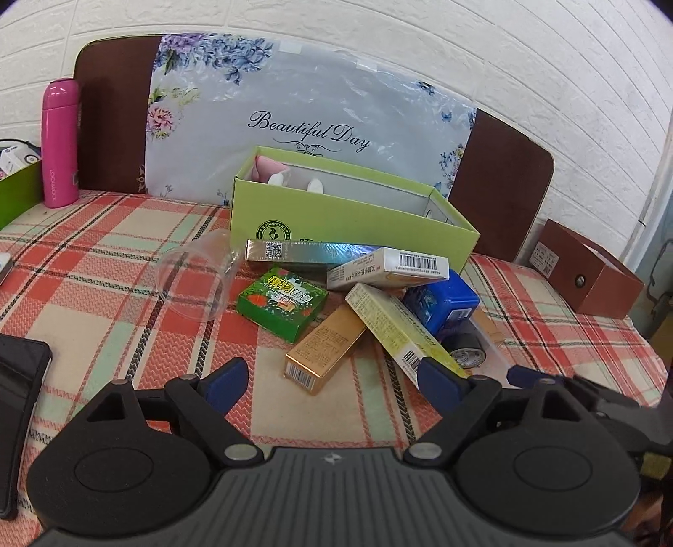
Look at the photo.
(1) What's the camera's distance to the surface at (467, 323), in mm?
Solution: Approx. 298 millimeters.
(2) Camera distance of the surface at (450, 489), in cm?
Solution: Approx. 4.7 centimeters.
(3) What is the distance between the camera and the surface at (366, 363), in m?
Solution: Approx. 0.251 meters.
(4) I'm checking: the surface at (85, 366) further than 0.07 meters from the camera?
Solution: Yes.
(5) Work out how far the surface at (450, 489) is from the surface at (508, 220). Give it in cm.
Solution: Approx. 56.8 centimeters.
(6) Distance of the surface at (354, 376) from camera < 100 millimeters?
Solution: No.
